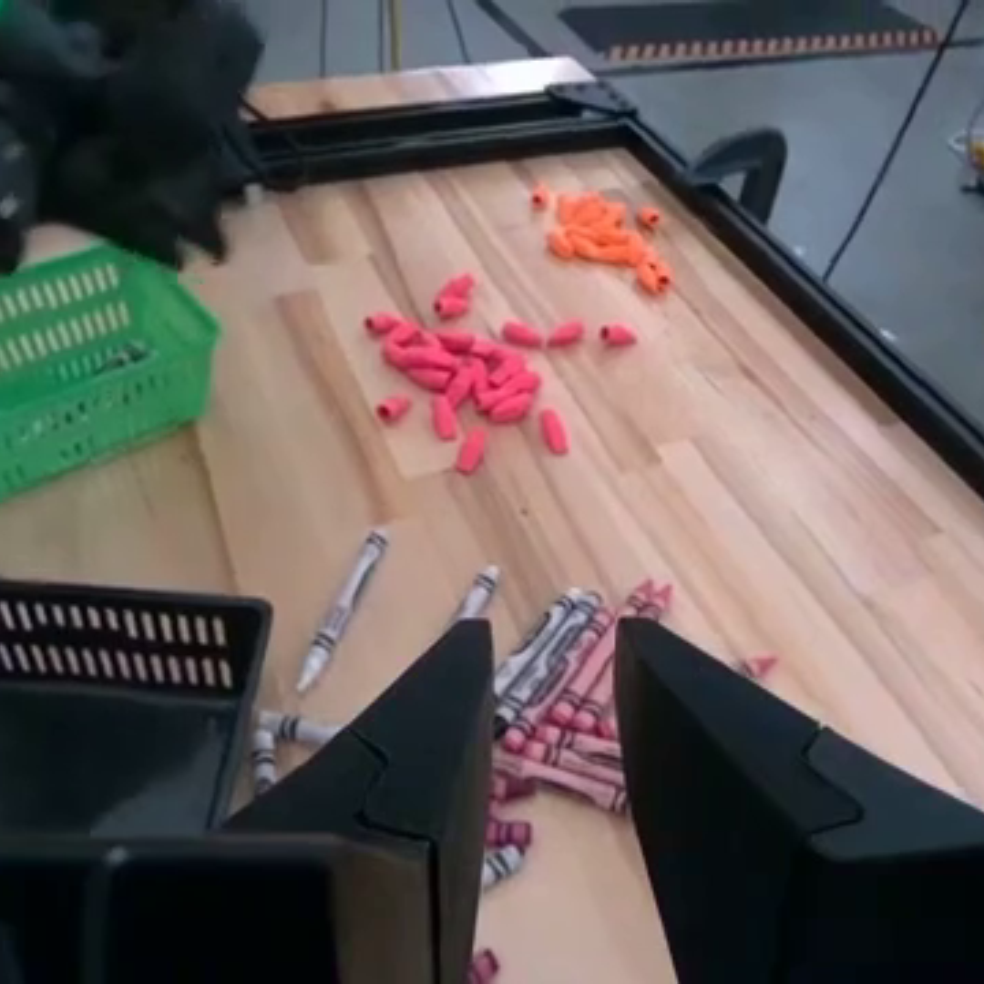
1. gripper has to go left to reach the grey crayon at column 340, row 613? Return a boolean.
True
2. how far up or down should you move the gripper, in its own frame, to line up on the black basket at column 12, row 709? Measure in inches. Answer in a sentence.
The up/down move of the end effector in its own frame that lines it up with the black basket at column 12, row 709 is 5.8 inches down.
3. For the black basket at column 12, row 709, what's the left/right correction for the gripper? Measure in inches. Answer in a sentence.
The horizontal offset in the image from the tool tip to the black basket at column 12, row 709 is 7.9 inches left.
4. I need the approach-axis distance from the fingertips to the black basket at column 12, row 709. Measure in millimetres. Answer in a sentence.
In the pointing direction, the distance still to close between the jaws and the black basket at column 12, row 709 is 206 millimetres.
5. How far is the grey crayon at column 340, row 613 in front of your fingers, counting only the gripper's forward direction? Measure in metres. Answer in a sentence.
Moving straight along its axis, the tool tip reaches the level of the grey crayon at column 340, row 613 after 0.254 metres.
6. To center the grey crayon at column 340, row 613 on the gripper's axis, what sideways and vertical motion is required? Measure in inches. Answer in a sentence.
In gripper coordinates, pointing the fingers straight at the grey crayon at column 340, row 613 calls for a shift of 2.9 inches left and 5.1 inches down.
